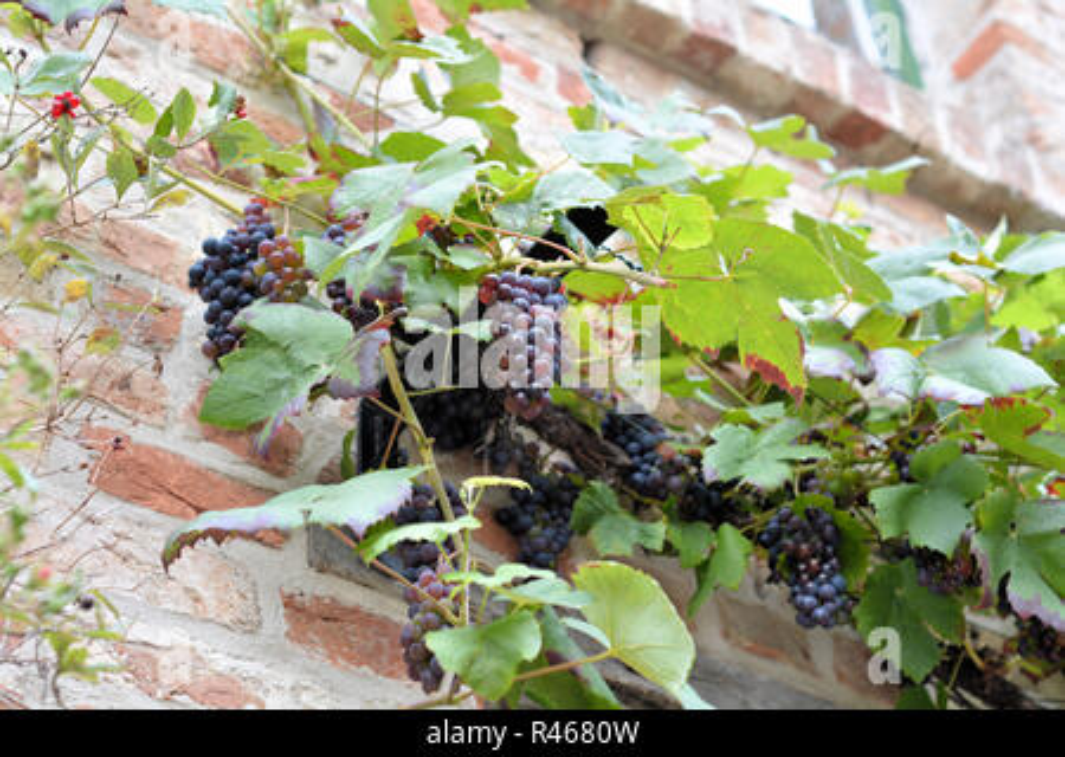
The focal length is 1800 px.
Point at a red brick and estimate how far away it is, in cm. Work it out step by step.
Pixel: (162, 479)
Endpoints: (84, 443), (261, 502)
Size in the image = √((261 - 84)² + (502 - 443)²) = 187 px
Actual size ≈ 15.0 cm
Depth = focal length · actual size / size in the image = 1800 · 15.0 / 187 = 144.4 cm
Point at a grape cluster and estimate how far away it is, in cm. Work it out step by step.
Pixel: (230, 277)
Endpoints: (207, 356), (252, 204)
Size in the image = √((252 - 207)² + (356 - 204)²) = 159 px
Actual size ≈ 12.7 cm
Depth = focal length · actual size / size in the image = 1800 · 12.7 / 159 = 143.8 cm
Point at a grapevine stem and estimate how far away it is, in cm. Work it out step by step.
Pixel: (417, 431)
Endpoints: (384, 348), (453, 519)
Size in the image = √((453 - 384)² + (519 - 348)²) = 184 px
Actual size ≈ 14.6 cm
Depth = focal length · actual size / size in the image = 1800 · 14.6 / 184 = 142.8 cm
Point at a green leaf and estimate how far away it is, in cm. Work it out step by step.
Pixel: (304, 509)
Endpoints: (166, 540), (424, 469)
Size in the image = √((424 - 166)² + (540 - 469)²) = 268 px
Actual size ≈ 19.1 cm
Depth = focal length · actual size / size in the image = 1800 · 19.1 / 268 = 128.3 cm
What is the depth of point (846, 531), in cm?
164.5
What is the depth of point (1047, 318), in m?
1.846
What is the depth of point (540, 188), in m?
1.482
